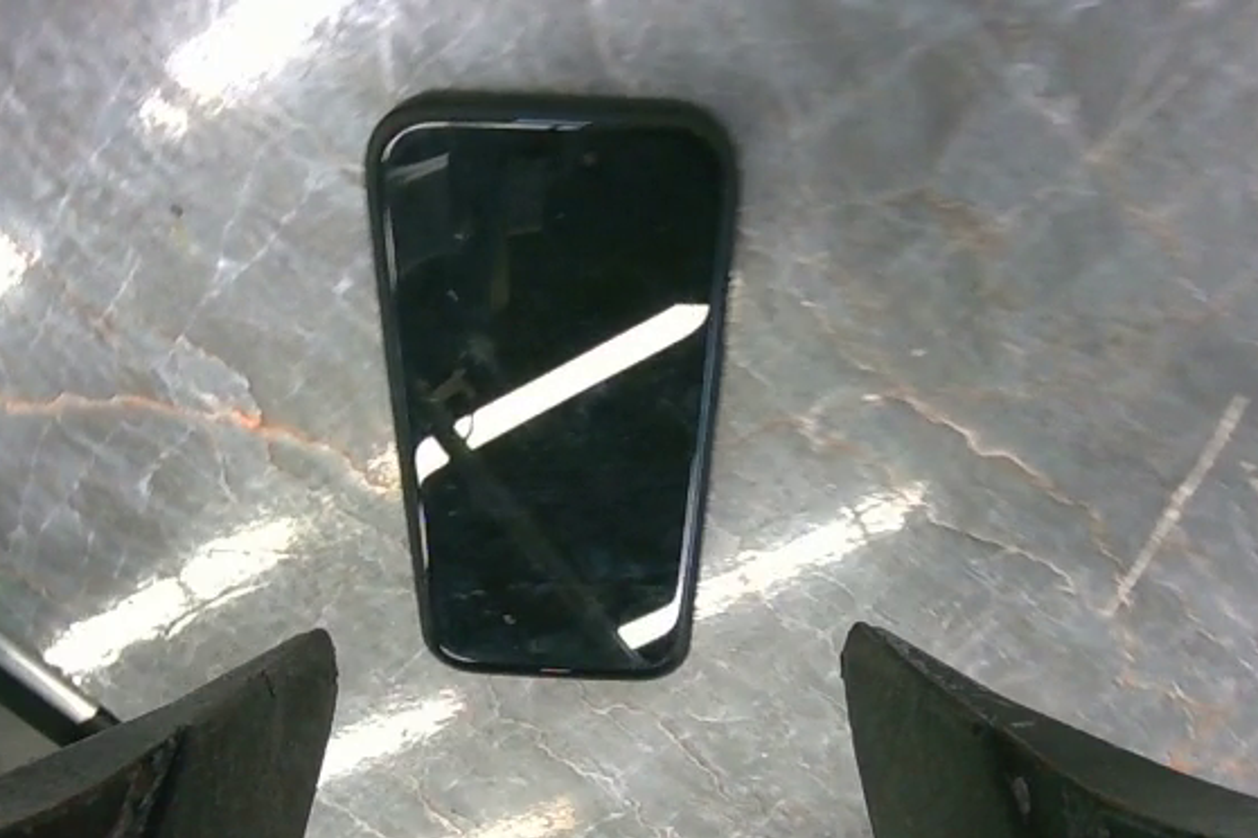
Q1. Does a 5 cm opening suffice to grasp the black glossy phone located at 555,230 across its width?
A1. no

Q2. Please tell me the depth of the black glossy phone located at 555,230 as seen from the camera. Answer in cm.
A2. approximately 18.6 cm

